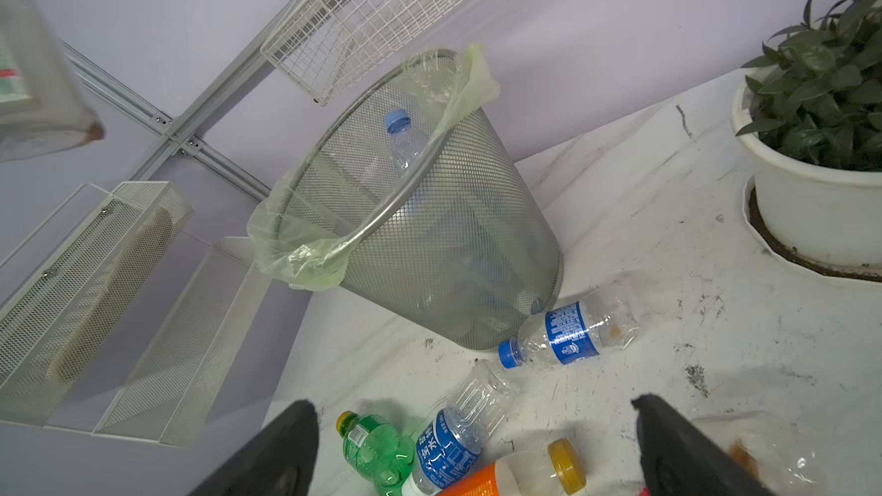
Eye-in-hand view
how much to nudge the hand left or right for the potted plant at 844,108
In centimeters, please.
Right 25.7 cm

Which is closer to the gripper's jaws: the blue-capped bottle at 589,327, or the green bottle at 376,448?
The blue-capped bottle

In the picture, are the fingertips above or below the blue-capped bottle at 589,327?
Below

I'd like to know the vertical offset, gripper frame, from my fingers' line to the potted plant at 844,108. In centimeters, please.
Up 5.0 cm

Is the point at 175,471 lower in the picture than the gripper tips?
Yes

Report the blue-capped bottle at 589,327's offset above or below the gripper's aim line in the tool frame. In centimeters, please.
Down 16.0 cm

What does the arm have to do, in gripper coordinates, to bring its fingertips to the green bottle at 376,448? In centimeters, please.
Left 11.6 cm, then down 33.8 cm, then forward 19.5 cm

